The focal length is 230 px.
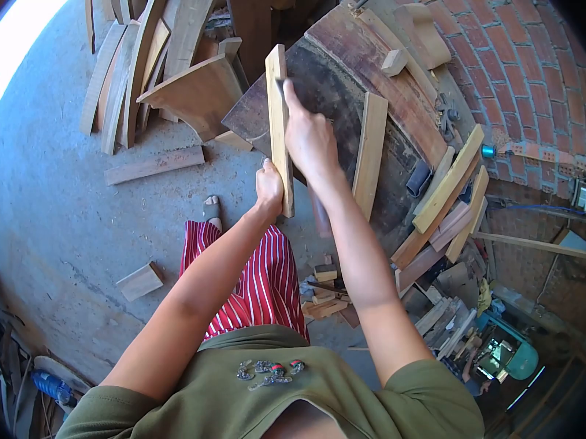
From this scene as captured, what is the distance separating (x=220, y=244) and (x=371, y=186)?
36.5 centimetres

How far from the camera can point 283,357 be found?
0.669 feet

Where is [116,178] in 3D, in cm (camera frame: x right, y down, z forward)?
(-85.8, -20.6, 84.1)

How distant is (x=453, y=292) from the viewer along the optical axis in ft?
5.44

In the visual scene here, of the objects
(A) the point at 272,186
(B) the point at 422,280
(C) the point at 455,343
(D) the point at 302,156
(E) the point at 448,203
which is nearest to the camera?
(D) the point at 302,156

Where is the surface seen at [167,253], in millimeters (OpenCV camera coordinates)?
(-685, 187, 1087)

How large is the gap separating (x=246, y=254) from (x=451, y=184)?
1.953 ft

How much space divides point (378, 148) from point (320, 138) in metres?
0.25

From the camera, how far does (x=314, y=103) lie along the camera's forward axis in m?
0.42

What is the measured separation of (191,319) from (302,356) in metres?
0.13

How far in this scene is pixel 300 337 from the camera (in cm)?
40.1

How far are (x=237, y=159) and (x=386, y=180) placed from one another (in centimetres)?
78.5

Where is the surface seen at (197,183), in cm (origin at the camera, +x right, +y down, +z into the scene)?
(-47.9, -18.2, 105.3)

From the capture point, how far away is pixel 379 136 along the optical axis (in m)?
0.46

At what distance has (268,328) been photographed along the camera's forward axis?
0.36 meters

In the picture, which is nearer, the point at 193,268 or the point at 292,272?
the point at 193,268

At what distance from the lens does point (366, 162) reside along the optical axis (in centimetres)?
47.8

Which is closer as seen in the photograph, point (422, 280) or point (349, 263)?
point (349, 263)

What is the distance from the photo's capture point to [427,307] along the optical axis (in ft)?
5.91

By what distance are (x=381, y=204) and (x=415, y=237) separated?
0.17m

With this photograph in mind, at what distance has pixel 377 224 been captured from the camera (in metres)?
0.56

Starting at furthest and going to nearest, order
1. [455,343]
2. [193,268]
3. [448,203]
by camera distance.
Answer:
[455,343] > [448,203] > [193,268]

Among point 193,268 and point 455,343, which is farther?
point 455,343
